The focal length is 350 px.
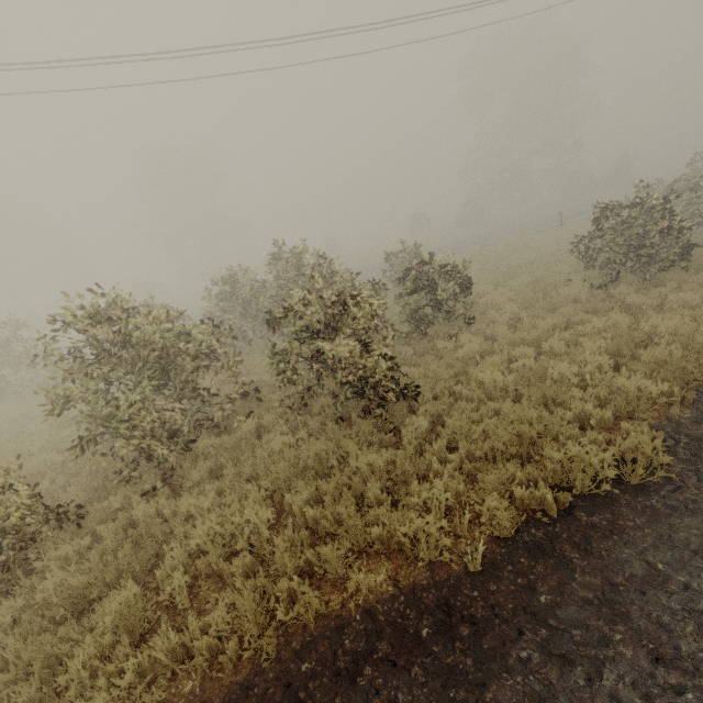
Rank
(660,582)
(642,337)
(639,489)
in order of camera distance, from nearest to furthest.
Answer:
(660,582) → (639,489) → (642,337)

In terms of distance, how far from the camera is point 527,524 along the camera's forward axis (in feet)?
14.3

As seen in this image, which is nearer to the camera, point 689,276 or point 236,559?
point 236,559

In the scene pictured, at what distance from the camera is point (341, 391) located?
618cm

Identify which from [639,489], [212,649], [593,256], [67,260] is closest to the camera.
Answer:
[212,649]

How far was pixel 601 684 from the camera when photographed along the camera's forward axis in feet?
9.53

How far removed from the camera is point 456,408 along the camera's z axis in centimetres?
672

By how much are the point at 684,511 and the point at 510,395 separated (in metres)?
2.73

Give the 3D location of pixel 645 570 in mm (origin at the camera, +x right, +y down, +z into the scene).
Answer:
(3011, 2245, 3602)

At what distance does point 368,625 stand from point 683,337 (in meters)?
7.30

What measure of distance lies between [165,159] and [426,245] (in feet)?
112

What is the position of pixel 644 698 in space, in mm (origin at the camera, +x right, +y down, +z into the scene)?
(2318, 2744, 2783)

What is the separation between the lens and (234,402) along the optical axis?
8.30m

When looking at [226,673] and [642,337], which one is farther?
[642,337]

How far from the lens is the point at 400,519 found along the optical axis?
4316mm

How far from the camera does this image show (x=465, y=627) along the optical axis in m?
3.50

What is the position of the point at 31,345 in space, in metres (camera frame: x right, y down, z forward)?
(-14.87, -0.28, 16.33)

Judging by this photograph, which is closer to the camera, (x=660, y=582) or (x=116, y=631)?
(x=660, y=582)

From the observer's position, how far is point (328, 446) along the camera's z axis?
625 cm
